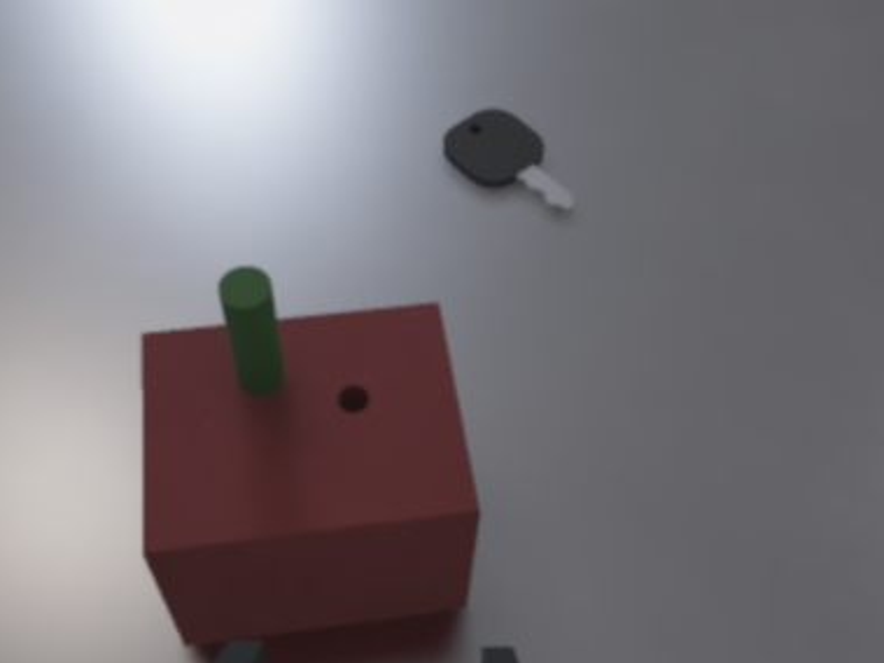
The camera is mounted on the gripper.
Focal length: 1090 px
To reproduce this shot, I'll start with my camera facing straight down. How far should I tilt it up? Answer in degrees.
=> Roughly 36°.
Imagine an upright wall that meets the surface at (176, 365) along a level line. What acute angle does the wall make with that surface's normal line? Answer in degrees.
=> Roughly 0°.
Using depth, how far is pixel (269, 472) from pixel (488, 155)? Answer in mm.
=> Roughly 144mm.
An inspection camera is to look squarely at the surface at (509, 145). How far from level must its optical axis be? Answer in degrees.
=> Roughly 90°.
